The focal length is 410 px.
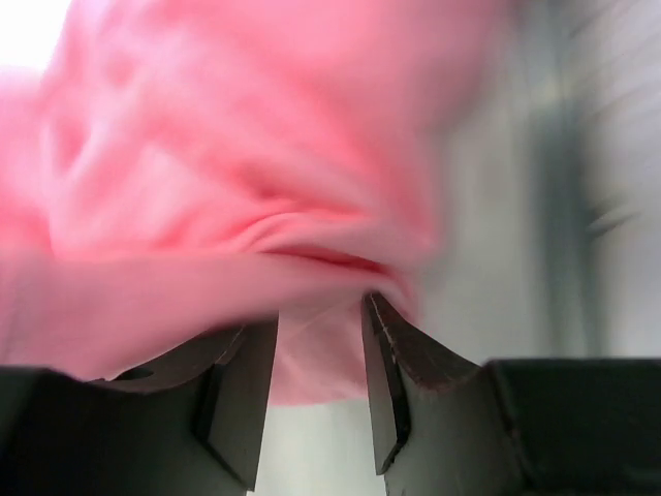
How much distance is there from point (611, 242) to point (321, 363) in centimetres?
11.4

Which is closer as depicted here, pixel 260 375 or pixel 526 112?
pixel 260 375

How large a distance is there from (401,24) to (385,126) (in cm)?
3.6

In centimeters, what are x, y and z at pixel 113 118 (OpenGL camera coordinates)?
(-9.9, 6.1, -18.0)

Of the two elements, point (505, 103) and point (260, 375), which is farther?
point (505, 103)

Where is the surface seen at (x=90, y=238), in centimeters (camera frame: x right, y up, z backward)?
(-10.3, 0.7, -17.0)

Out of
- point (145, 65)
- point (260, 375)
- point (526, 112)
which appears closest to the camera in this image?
point (260, 375)

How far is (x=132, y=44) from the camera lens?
17.5cm

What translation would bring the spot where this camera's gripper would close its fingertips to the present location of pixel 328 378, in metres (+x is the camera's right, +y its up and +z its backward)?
(0.004, -0.034, -0.012)

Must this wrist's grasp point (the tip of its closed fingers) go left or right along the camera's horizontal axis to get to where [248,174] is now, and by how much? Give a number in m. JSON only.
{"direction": "left", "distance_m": 0.027}

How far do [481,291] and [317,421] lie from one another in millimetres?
99

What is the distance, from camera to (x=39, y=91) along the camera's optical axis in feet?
0.62

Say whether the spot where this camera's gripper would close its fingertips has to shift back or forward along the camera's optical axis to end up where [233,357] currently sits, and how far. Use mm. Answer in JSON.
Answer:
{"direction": "back", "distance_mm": 61}

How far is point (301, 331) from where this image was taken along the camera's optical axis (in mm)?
153

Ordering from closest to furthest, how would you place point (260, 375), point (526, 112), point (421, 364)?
1. point (421, 364)
2. point (260, 375)
3. point (526, 112)

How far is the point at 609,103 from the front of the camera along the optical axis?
130 millimetres

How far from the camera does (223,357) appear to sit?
8.5cm

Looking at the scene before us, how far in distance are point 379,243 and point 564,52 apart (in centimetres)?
8.8

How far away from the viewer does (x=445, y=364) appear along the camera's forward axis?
0.253ft

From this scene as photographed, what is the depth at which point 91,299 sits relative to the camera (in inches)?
6.56

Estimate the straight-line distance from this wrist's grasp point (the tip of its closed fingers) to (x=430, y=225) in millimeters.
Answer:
51

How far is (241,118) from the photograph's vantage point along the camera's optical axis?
15.6cm

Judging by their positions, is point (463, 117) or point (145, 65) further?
point (145, 65)

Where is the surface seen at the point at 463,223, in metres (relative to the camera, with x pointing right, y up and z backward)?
(0.049, 0.011, -0.151)

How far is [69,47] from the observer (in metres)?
0.18

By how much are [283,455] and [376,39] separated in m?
0.19

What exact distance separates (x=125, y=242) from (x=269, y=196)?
6.4 centimetres
